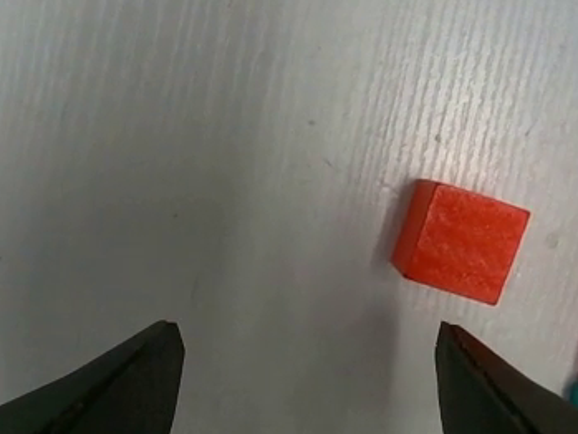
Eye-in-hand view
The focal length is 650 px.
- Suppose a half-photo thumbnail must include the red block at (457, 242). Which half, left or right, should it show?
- Right.
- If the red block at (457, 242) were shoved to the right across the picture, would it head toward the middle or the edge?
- The edge.
